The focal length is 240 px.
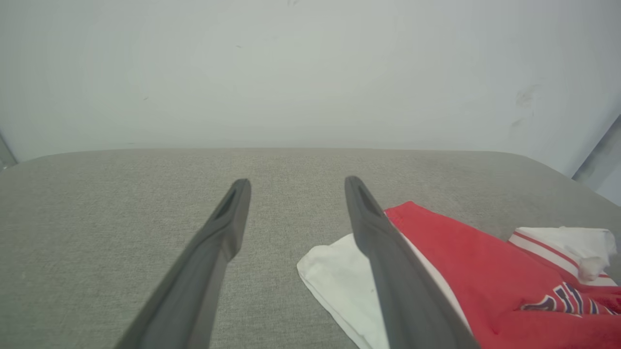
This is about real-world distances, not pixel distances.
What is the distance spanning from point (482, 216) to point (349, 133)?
15.18 inches

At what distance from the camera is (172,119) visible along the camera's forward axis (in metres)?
0.552

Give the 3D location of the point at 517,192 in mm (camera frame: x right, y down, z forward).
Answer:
(357, 42, 394)

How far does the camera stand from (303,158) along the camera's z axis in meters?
0.422

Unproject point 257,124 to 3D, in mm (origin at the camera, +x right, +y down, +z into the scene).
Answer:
(-127, -106, 593)

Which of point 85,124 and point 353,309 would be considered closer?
point 353,309

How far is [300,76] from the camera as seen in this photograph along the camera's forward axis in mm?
553

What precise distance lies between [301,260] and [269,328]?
0.066m

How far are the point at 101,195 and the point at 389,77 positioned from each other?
2.001 feet

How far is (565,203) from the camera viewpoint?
0.384 meters

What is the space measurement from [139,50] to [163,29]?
66 millimetres

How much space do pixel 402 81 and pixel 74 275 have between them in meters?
0.679

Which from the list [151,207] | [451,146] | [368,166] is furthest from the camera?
[451,146]

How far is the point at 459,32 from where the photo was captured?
565 mm

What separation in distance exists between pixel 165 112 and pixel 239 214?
56.5 centimetres

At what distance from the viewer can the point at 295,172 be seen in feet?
1.240

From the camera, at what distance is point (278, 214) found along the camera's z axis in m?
0.289

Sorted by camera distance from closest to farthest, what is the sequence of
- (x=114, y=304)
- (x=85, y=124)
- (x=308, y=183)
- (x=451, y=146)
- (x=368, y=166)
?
(x=114, y=304) → (x=308, y=183) → (x=368, y=166) → (x=85, y=124) → (x=451, y=146)

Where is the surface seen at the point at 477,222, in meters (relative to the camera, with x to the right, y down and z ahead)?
(0.224, 0.073, 0.312)

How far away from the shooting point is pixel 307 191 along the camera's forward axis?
1.098 ft

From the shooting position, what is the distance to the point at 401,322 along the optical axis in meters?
0.055

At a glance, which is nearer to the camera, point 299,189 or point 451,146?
point 299,189
